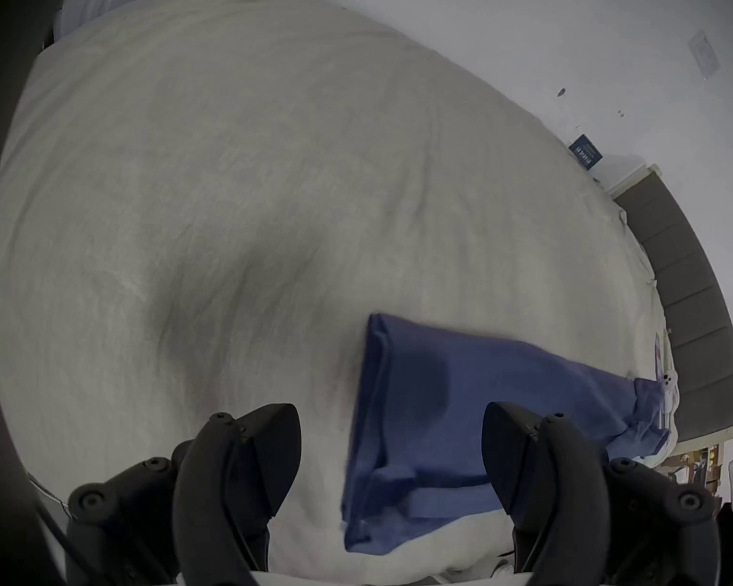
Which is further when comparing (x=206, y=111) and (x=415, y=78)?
(x=415, y=78)

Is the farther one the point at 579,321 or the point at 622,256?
the point at 622,256

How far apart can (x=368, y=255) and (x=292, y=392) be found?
10.1 cm

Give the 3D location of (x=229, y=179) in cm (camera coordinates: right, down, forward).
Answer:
(-9.6, -7.7, 15.9)

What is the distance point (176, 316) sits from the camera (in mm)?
120

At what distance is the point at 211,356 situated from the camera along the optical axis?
0.397ft

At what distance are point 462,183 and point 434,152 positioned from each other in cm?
4.8

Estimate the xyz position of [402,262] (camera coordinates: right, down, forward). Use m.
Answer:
(0.026, -0.022, 0.192)

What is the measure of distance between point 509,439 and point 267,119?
0.893 ft

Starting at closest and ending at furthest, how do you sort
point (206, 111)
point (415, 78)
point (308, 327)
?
point (308, 327)
point (206, 111)
point (415, 78)

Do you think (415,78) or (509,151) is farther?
(509,151)

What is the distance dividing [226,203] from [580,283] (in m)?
0.450

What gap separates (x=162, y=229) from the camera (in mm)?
130

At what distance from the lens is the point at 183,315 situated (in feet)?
0.399

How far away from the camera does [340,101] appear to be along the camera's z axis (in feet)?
0.789

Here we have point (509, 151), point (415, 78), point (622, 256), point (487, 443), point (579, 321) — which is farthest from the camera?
point (622, 256)

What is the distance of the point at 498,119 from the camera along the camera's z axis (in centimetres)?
45.6

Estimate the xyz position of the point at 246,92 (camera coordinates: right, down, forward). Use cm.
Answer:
(-12.1, -19.0, 19.5)

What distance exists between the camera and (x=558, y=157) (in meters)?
0.595

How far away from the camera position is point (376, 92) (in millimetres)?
278

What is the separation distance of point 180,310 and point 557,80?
4.079ft

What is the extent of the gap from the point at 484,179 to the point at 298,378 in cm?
30.6

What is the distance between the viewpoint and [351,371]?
0.148 meters
